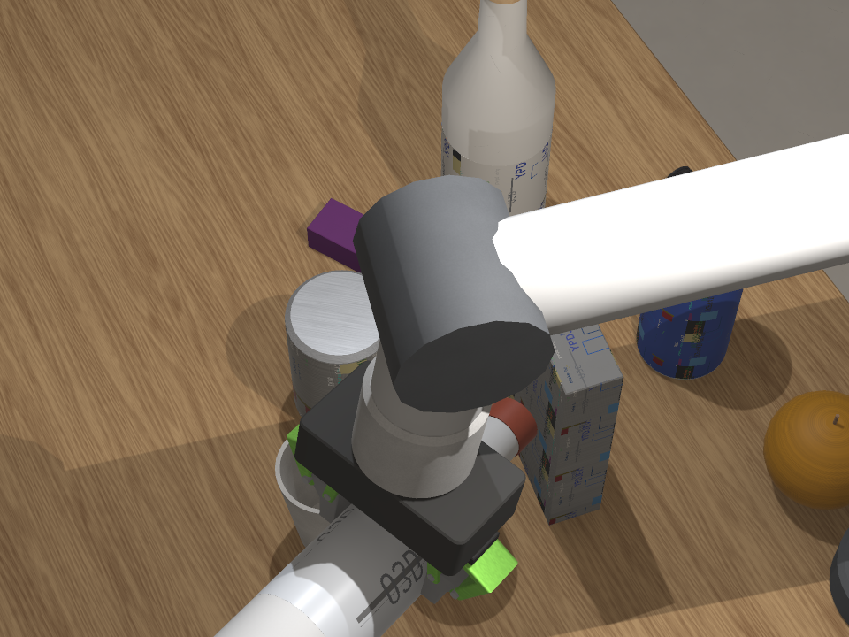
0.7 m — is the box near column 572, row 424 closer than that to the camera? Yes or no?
no
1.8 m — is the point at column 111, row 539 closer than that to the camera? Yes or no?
yes
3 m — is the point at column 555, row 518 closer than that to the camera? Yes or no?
yes
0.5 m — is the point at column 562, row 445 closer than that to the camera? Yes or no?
no
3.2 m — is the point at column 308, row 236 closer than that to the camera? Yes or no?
yes
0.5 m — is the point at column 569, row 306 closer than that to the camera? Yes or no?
no
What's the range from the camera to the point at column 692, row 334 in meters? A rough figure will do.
1.24 m
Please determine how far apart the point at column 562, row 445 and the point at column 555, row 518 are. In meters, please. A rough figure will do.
0.11 m
